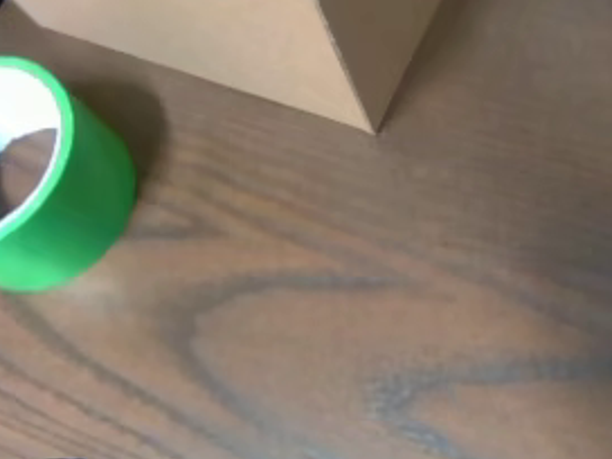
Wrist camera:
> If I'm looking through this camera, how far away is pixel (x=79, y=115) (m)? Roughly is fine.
0.32 m
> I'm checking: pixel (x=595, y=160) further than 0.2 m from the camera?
Yes
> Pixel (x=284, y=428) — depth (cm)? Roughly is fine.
29 cm
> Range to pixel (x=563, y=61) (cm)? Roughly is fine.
31 cm
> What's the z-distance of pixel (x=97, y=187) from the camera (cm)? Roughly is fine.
32 cm
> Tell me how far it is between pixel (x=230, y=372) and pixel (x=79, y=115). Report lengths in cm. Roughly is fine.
12 cm
